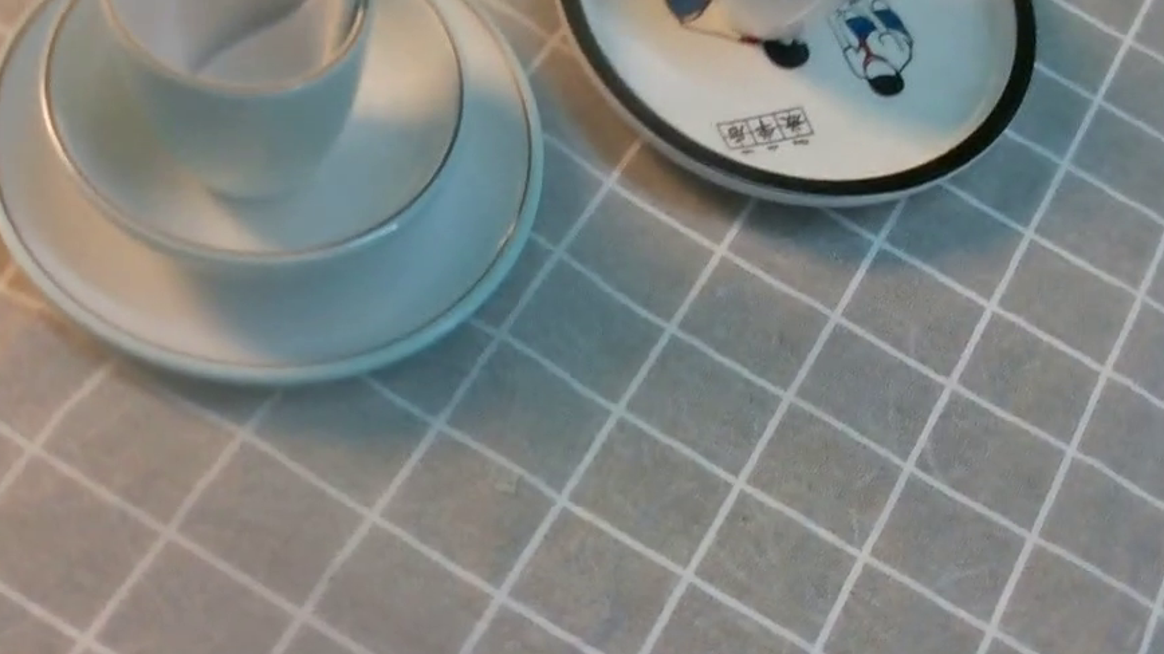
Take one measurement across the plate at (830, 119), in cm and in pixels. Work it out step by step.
Physical span ≈ 16.5 cm
Edges: (602, 88), (1026, 88)
Span in the image = 1026 - 602 = 424 px
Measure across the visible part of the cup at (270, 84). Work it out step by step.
Physical span ≈ 6.2 cm
Edges: (129, 84), (357, 84)
Span in the image = 357 - 129 = 228 px
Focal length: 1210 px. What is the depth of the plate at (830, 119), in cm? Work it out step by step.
Distance = focal length × physical span / span in the image = 1210 × 16.5 / 424 = 47.1 cm
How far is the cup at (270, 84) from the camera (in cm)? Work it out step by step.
Distance = focal length × physical span / span in the image = 1210 × 6.2 / 228 = 32.9 cm
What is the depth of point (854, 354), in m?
0.441
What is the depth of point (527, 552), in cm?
39.4
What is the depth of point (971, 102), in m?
0.472
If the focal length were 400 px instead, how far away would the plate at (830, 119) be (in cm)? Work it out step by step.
Distance = focal length × physical span / span in the image = 400 × 16.5 / 424 = 15.6 cm
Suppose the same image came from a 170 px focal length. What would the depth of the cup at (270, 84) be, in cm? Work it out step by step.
Distance = focal length × physical span / span in the image = 170 × 6.2 / 228 = 4.6 cm
